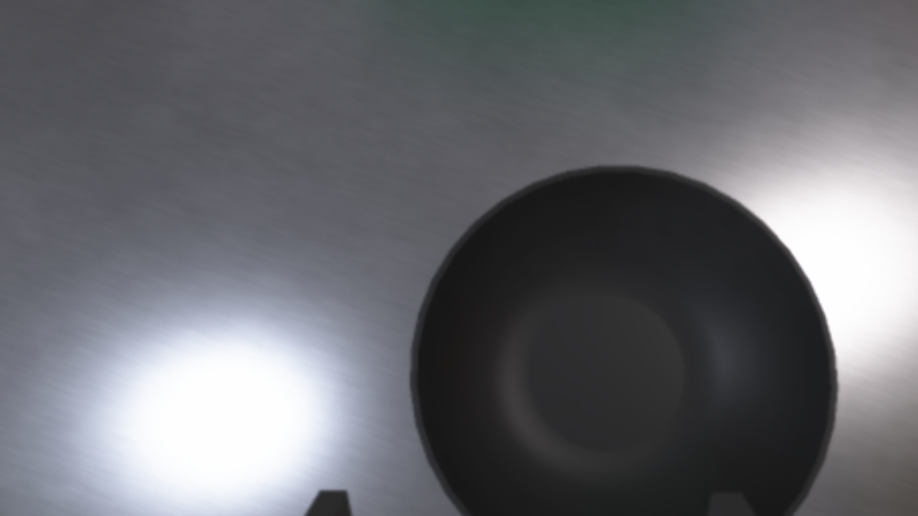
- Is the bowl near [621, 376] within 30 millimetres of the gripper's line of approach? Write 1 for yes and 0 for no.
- 0
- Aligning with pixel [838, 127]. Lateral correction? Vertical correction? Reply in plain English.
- To face pixel [838, 127] head-on, the hand should translate 167 millimetres to the right and 54 millimetres up.
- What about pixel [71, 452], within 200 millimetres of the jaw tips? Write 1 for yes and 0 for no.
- 0
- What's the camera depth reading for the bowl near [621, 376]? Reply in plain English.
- The camera is separated from the bowl near [621, 376] by 267 millimetres.
